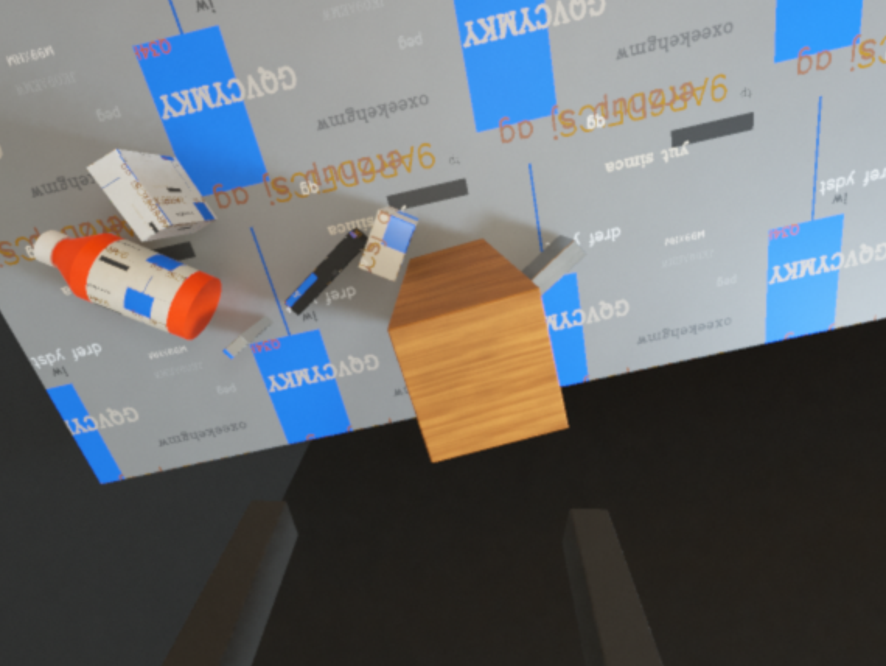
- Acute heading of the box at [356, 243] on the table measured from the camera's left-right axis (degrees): 44
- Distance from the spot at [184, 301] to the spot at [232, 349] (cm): 5.6
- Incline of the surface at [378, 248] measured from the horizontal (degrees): 0
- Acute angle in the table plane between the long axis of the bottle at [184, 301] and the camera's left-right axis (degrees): 25
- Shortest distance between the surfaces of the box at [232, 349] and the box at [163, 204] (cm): 9.9
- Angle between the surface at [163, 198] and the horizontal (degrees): 90
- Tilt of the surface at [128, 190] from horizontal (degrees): 0
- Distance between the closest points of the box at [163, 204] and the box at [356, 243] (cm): 9.6
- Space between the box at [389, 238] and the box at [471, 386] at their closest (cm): 0.5
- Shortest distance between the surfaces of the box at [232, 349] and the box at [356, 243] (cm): 3.6
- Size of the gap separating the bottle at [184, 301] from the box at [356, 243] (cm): 6.5
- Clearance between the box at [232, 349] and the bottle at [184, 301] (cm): 3.7
